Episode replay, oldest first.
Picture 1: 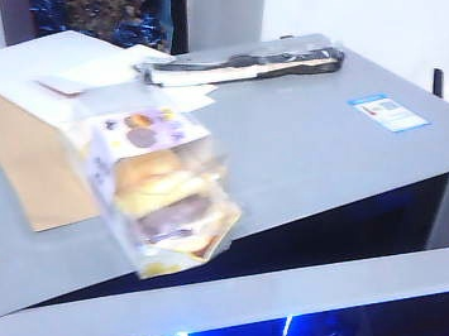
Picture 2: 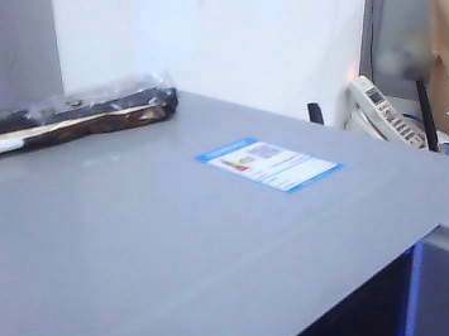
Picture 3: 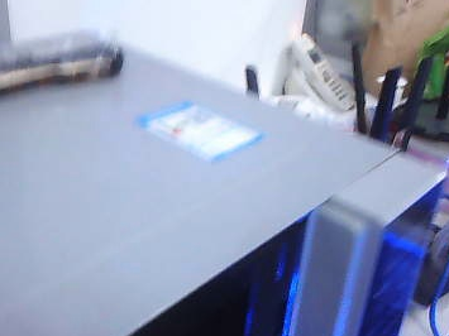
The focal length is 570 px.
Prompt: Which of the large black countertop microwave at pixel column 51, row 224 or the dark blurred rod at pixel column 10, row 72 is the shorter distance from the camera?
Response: The large black countertop microwave.

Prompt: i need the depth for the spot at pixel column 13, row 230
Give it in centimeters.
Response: ~23 centimeters.

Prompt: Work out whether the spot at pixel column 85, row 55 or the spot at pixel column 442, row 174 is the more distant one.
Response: The spot at pixel column 85, row 55.

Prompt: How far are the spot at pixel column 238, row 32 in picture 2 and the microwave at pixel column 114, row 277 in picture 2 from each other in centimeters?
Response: ~58 centimeters.

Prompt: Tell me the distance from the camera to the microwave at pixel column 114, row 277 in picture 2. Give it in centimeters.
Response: ~20 centimeters.

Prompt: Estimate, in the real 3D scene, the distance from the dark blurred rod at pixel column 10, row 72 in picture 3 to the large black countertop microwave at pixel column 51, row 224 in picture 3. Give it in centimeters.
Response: ~16 centimeters.

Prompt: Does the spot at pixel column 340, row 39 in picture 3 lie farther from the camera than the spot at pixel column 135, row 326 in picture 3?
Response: Yep.

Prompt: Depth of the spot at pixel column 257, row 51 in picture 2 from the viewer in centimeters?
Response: ~77 centimeters.

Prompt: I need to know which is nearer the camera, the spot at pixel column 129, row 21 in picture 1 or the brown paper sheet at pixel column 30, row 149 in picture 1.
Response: The brown paper sheet at pixel column 30, row 149 in picture 1.

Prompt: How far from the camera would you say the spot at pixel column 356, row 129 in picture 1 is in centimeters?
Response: ~50 centimeters.

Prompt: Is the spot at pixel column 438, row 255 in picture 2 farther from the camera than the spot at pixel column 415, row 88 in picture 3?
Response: Nope.

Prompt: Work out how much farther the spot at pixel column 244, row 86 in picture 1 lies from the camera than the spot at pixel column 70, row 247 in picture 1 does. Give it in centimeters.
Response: ~21 centimeters.

